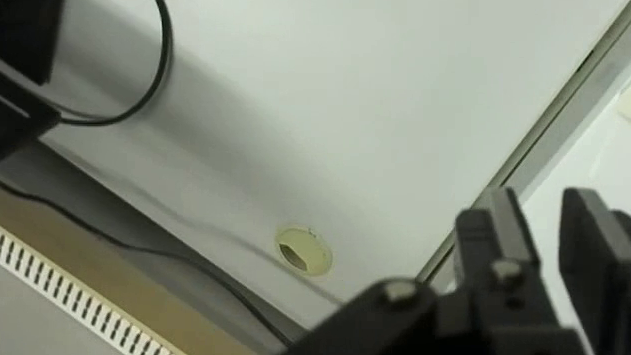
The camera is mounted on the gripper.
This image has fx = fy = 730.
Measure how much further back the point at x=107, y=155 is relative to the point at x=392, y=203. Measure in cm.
17.7 cm

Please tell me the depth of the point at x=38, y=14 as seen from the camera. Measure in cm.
83.6 cm

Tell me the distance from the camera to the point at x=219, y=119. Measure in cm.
79.0 cm

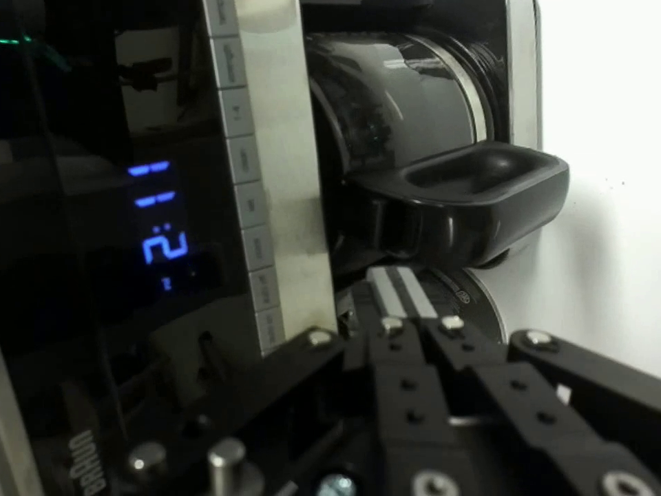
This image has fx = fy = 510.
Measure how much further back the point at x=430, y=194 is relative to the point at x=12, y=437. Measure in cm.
8.9 cm

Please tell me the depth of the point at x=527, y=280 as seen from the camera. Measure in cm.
40.6 cm

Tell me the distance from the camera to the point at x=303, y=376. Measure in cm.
10.5 cm

